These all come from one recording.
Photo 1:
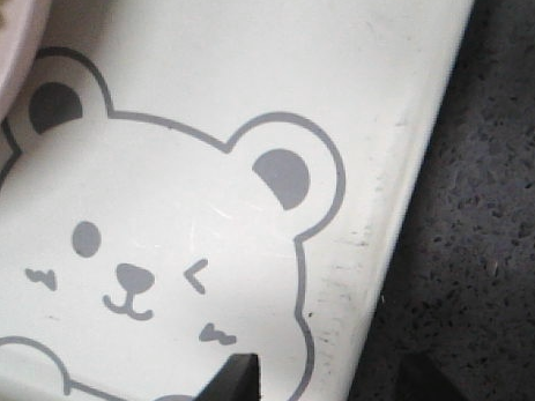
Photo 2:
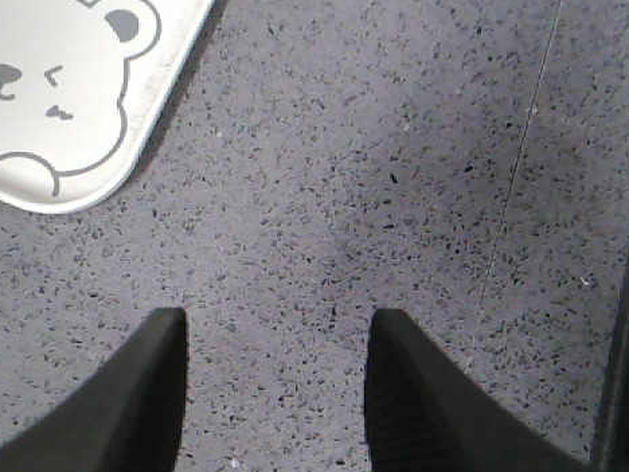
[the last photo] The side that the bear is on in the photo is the left.
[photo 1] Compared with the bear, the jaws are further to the right in the image.
